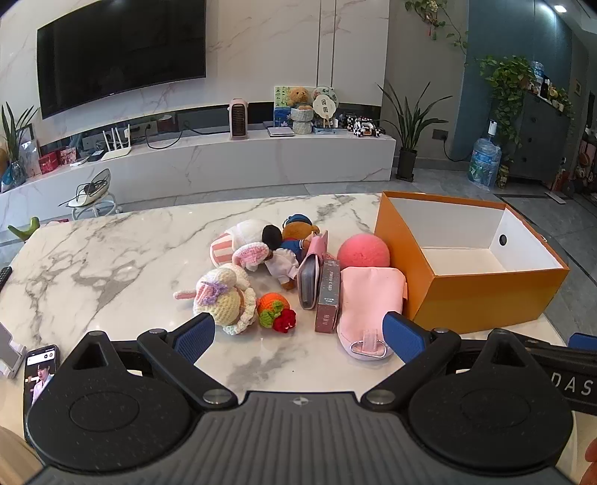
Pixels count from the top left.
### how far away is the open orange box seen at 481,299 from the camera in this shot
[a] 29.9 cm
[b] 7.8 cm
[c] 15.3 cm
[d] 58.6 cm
[a]

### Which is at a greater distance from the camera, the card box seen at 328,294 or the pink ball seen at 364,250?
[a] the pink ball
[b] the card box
[a]

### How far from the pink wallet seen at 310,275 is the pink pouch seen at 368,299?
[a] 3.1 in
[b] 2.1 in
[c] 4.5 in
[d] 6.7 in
[a]

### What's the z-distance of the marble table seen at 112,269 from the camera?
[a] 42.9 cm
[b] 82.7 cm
[a]

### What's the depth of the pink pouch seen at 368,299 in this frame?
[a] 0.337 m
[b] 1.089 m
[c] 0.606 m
[a]

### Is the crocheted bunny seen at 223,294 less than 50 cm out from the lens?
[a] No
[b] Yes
[b]

